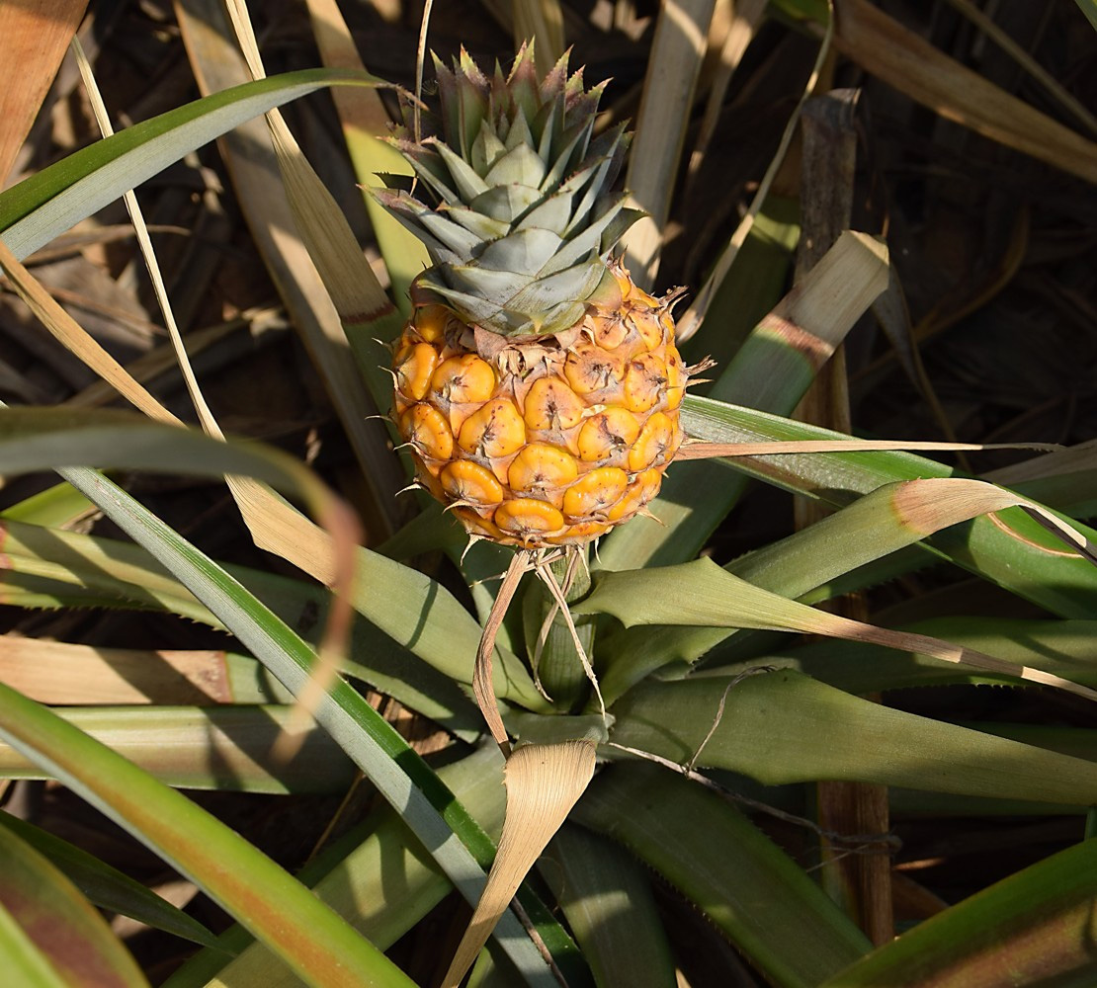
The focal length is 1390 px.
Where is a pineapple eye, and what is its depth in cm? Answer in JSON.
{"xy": [541, 468], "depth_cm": 52.0}
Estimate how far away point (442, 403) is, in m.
0.523
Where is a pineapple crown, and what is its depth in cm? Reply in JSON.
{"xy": [512, 197], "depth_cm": 49.7}
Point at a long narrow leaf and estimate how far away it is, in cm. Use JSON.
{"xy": [328, 709], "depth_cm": 53.6}
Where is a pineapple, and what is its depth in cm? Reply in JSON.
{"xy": [528, 313], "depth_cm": 50.8}
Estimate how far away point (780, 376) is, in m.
0.684
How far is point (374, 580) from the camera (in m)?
0.606
